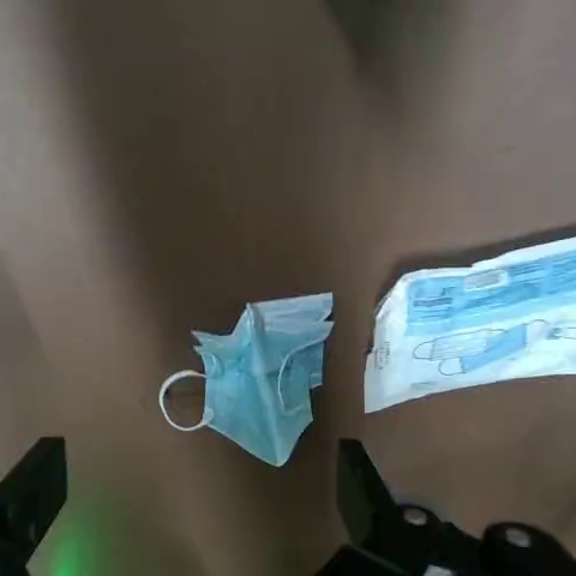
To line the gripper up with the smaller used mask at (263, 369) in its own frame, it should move 3 cm right and 3 cm down.
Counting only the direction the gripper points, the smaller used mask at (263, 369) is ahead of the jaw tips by 18 cm.
